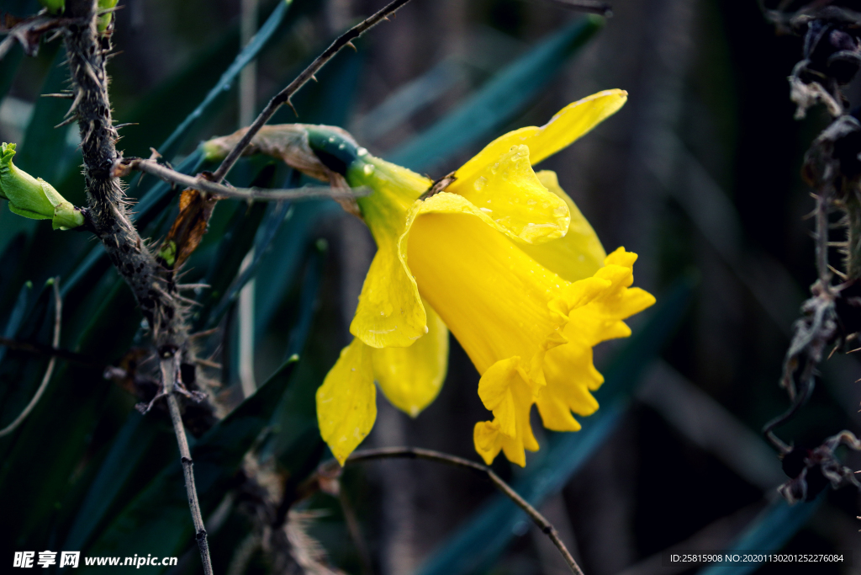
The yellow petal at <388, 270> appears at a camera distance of 12 centimeters.
